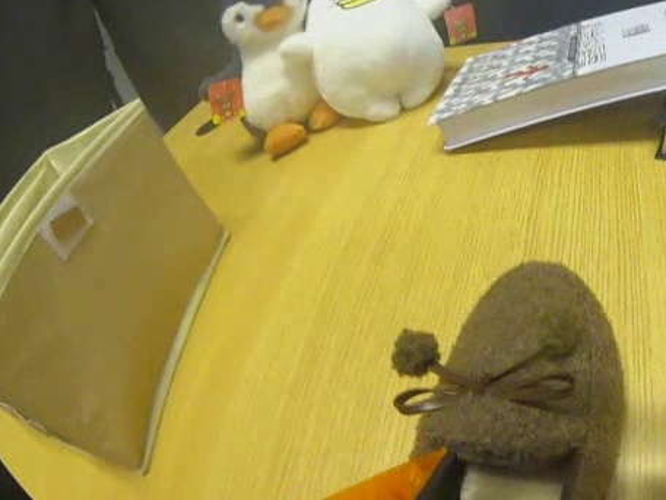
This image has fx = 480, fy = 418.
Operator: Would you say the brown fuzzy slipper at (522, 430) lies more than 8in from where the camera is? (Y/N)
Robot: N
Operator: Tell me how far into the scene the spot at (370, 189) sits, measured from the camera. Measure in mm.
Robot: 433mm
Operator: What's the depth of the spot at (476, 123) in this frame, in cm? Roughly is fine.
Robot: 39cm
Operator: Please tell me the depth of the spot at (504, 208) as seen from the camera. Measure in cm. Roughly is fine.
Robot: 34cm
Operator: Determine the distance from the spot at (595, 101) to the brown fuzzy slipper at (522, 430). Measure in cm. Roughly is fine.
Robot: 30cm
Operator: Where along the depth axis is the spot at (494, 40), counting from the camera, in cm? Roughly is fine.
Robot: 68cm
